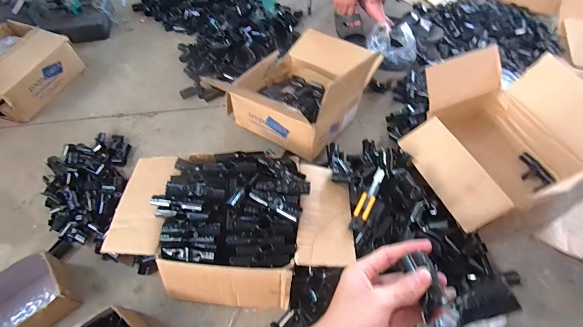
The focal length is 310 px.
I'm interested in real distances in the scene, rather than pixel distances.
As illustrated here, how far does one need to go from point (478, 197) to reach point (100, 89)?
1.314 metres

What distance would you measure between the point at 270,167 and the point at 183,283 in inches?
13.59

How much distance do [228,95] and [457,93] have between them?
0.694 m

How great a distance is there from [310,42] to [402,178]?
611 mm

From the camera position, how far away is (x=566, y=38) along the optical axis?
138.6cm

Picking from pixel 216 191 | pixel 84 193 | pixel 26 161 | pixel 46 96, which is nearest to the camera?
pixel 216 191

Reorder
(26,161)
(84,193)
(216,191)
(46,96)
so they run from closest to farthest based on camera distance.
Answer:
(216,191)
(84,193)
(26,161)
(46,96)

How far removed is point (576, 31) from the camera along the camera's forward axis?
136.0 centimetres

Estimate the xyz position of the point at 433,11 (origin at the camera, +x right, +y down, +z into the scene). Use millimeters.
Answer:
(661, -708, 1448)

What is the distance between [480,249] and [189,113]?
970 millimetres

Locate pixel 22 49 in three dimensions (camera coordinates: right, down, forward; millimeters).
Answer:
(-903, -383, 1046)

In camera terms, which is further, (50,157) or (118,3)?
(118,3)

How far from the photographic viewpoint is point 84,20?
4.371 ft

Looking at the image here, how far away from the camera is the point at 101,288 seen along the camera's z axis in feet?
2.527

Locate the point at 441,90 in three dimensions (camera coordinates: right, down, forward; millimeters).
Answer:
(432, -209, 896)

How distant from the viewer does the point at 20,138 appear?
3.384ft

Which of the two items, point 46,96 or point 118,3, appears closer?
point 46,96

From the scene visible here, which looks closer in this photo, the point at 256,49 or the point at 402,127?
the point at 402,127

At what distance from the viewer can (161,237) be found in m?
0.693

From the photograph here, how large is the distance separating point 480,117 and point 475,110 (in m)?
0.027

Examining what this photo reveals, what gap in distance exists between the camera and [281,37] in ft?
4.426

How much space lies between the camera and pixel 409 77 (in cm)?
114.9

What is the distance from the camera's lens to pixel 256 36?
1161 millimetres
